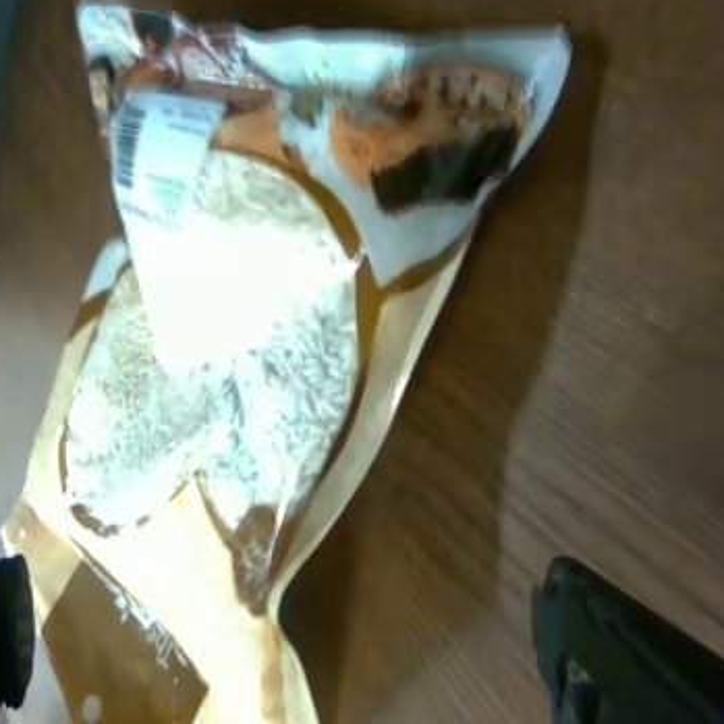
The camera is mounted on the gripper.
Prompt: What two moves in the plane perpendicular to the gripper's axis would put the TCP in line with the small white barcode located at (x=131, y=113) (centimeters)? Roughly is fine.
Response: Aligning the claw with the small white barcode located at (x=131, y=113) in the end effector's frame takes 4 centimeters left and 5 centimeters up.

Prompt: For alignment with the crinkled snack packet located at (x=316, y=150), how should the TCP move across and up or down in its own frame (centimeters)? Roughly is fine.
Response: The gripper should go 1 centimeter right and 5 centimeters up.

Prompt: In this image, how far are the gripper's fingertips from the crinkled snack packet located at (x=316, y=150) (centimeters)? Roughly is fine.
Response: I estimate 10 centimeters.

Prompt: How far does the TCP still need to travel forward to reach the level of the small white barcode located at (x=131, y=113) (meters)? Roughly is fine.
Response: 0.14 meters or so.

